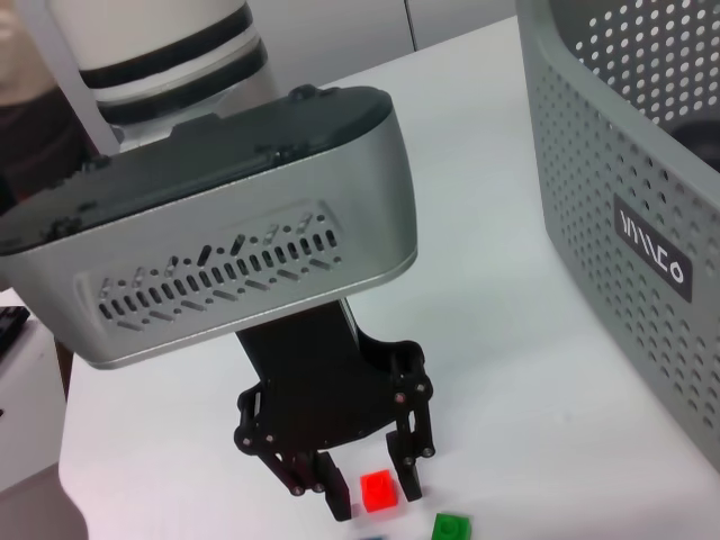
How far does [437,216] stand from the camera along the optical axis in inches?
19.33

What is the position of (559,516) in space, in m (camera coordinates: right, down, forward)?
(0.087, 0.110, 0.310)

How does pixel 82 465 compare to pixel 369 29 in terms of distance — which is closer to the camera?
pixel 82 465

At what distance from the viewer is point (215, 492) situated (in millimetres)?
370

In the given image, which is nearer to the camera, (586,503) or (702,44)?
(586,503)

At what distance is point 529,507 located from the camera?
12.48 inches

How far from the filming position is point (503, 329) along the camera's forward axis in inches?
15.68

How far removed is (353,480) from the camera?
0.352m

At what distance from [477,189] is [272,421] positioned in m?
0.296

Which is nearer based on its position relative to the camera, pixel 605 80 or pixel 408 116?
pixel 605 80

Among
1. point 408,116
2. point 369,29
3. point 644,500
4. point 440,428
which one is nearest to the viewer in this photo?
point 644,500

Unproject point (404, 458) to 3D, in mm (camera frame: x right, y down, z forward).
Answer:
(16, 77, 285)

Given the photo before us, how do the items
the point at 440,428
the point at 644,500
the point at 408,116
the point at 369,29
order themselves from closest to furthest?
the point at 644,500
the point at 440,428
the point at 408,116
the point at 369,29

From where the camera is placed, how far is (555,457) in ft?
1.088

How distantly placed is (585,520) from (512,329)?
0.392 ft

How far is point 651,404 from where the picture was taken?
33.8 cm

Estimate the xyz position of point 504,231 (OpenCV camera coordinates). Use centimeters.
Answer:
(9.3, -2.9, 45.9)

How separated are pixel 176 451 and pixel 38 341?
1.739 ft

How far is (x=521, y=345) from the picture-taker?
386mm

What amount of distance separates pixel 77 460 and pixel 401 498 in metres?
0.205

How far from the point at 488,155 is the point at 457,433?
0.250 meters

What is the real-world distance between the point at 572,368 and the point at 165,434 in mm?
238

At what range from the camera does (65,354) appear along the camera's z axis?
2.738 feet
